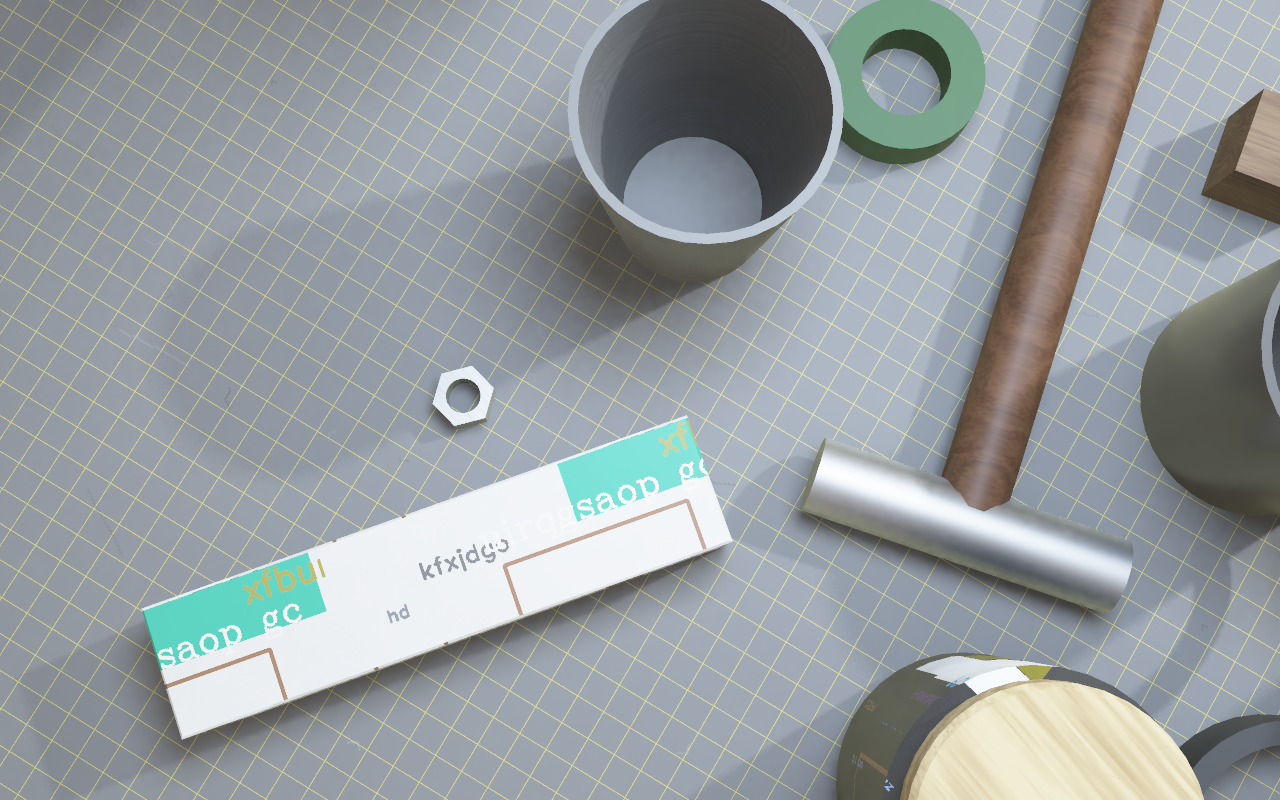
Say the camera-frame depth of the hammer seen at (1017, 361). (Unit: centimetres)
about 50.7 centimetres
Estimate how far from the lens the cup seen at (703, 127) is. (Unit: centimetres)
about 53.0 centimetres
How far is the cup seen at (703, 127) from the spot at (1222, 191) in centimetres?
about 18.8 centimetres
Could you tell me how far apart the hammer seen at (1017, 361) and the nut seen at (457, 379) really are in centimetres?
about 19.5 centimetres
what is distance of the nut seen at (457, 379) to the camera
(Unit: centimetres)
about 52.1 centimetres
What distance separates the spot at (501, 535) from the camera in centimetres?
about 48.6 centimetres
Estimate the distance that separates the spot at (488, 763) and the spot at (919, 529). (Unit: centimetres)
about 17.0 centimetres
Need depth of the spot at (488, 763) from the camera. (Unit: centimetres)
about 51.4 centimetres
